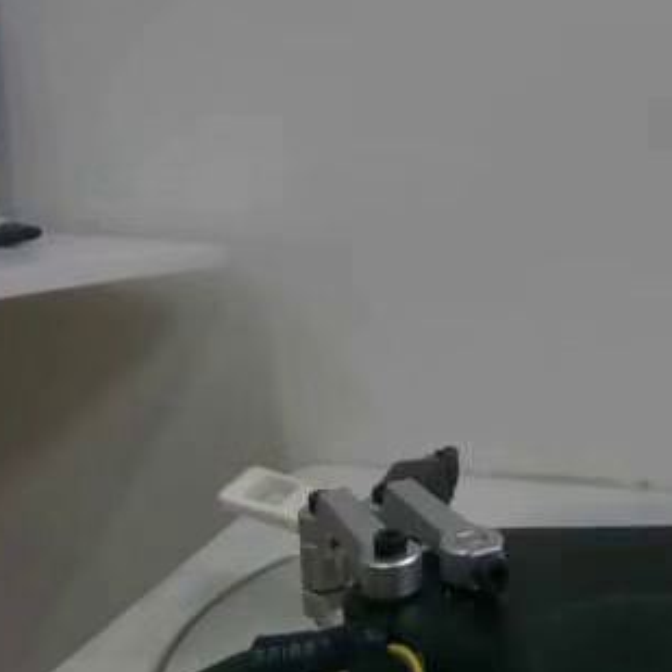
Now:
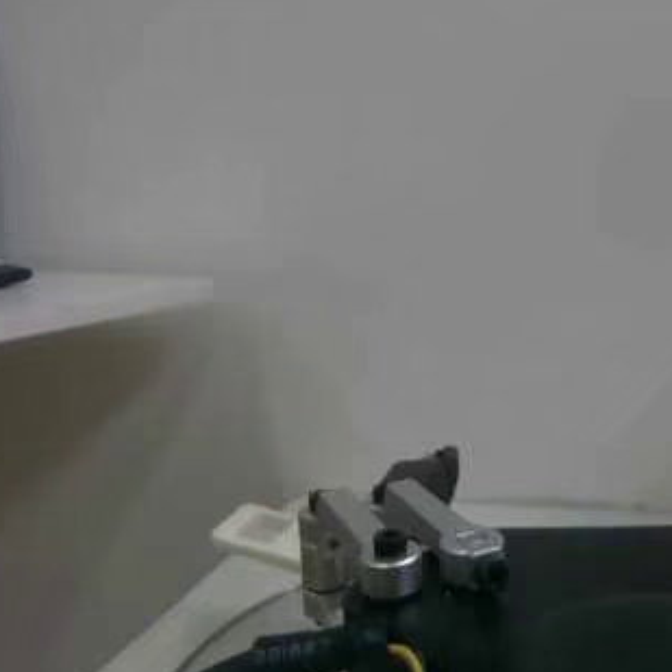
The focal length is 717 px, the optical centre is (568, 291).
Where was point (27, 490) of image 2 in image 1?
[34, 451]
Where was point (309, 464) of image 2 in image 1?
[316, 428]
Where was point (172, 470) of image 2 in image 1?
[178, 435]
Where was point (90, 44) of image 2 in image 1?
[101, 4]
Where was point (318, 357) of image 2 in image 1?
[326, 326]
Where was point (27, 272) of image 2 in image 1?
[36, 231]
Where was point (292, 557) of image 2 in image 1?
[298, 519]
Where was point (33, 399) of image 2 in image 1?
[41, 360]
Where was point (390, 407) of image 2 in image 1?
[396, 378]
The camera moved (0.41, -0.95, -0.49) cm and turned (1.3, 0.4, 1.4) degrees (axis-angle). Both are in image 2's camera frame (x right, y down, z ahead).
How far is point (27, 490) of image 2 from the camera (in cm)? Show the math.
Match in image 1: (34, 451)
Lens distortion: too large to triangulate
Estimated depth ≈ 71.6 cm
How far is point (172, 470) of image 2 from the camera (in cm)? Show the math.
Match in image 1: (178, 435)
Lens distortion: small
Corrected for the turn = (178, 435) rotated by (-1.3, -0.4, -1.4) degrees = (173, 462)
Shift in y = 462 - 470 = -8 px, too small to triangulate
Estimated depth ≈ 71.2 cm
